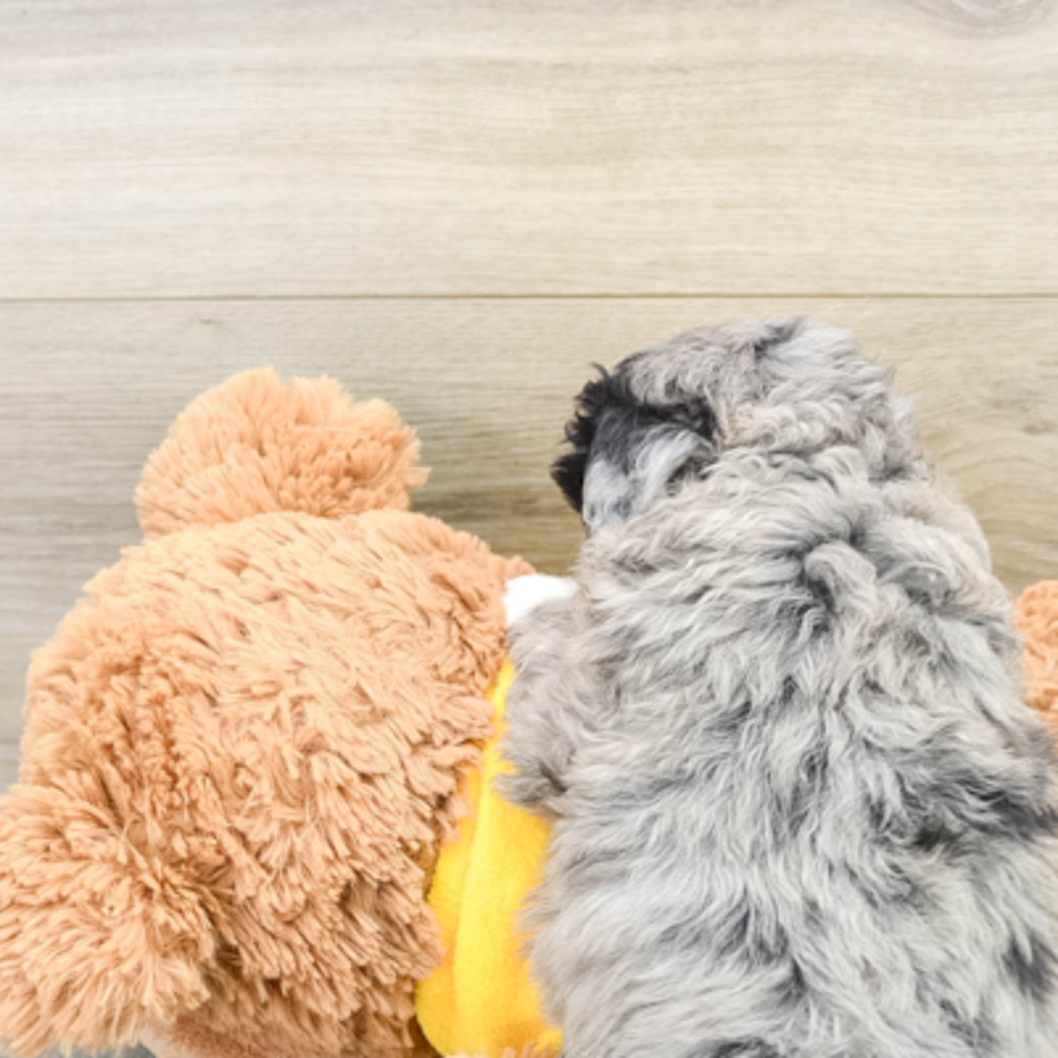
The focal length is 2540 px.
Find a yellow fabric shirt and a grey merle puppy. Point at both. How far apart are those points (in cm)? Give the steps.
Yellow fabric shirt: at (486, 919), depth ≈ 65.9 cm
Grey merle puppy: at (798, 885), depth ≈ 60.8 cm
Difference in the image plane ≈ 8.2 cm
Depth difference = 65.9 - 60.8 = 5.1 cm
Total distance = √(difference in the image plane² + depth difference²) = √(8.2² + 5.1²) = 9.7 cm
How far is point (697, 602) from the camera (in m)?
0.628
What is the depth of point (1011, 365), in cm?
76.3
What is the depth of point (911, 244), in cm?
74.7
